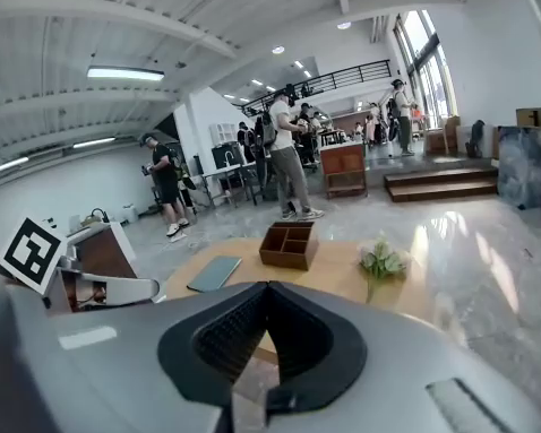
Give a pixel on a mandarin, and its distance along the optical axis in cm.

Not in frame.

Compute the depth of the table at (x=334, y=271) in camera coordinates. Measure in cm.

54 centimeters.

